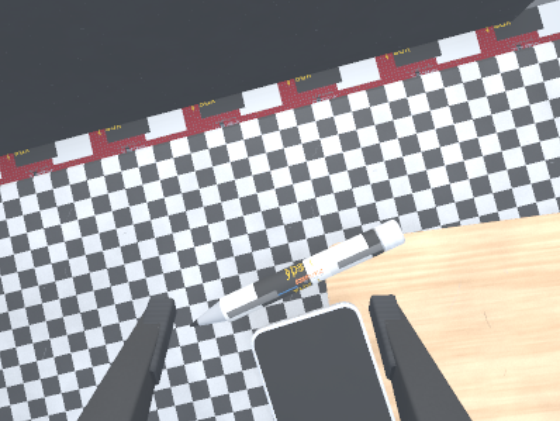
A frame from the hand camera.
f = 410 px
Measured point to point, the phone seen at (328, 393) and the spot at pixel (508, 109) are 20.8 cm apart.
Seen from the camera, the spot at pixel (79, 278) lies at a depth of 27.3 cm.
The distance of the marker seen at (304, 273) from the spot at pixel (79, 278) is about 15.0 cm.
